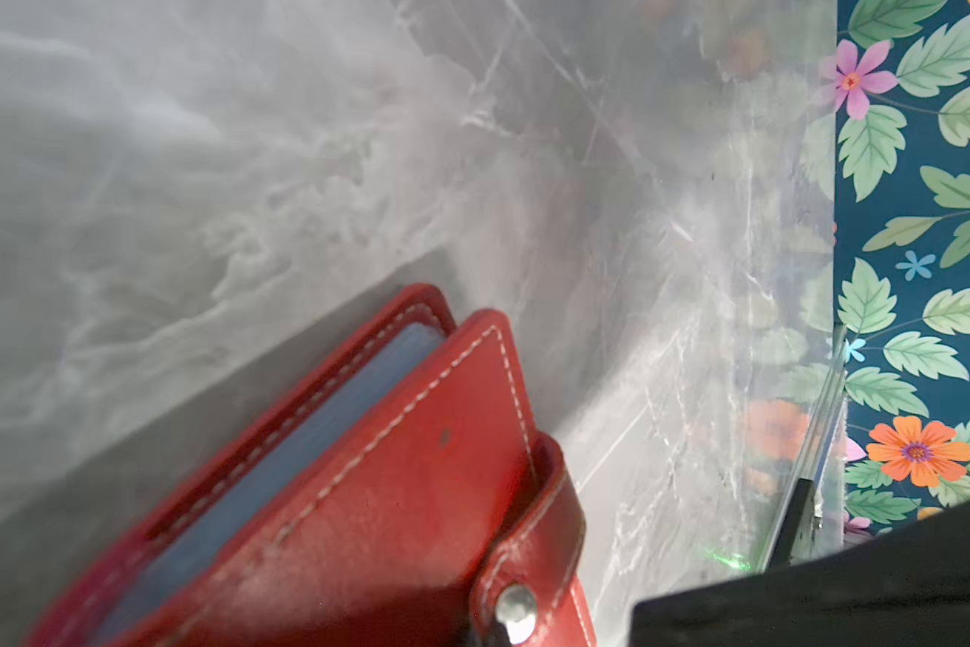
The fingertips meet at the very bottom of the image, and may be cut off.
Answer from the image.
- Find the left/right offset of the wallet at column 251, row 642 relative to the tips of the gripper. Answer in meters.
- The arm's lateral step to align the jaws with the wallet at column 251, row 642 is 0.029 m left.
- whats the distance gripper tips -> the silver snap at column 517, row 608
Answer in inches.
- The silver snap at column 517, row 608 lies roughly 0.5 in from the fingertips.
